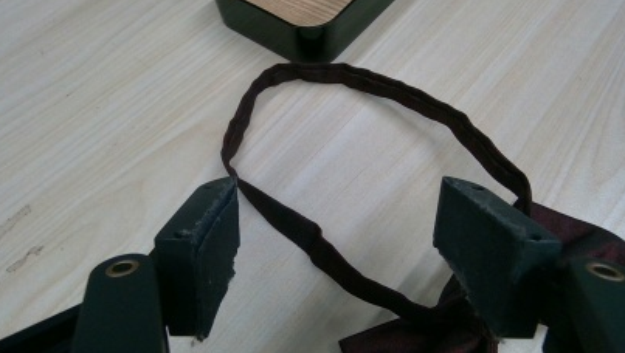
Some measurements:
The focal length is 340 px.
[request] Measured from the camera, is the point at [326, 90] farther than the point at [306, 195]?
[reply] yep
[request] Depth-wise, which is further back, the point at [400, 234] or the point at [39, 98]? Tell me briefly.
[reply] I think the point at [39, 98].
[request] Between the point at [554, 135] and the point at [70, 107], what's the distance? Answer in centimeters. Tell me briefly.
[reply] It comes to 28.5 centimetres.
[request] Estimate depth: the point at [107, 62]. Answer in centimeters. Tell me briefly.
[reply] 22.7 centimetres from the camera.
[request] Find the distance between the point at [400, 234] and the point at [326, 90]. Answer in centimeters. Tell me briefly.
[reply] Straight line: 9.6 centimetres.
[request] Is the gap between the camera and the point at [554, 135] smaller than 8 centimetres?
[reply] nope
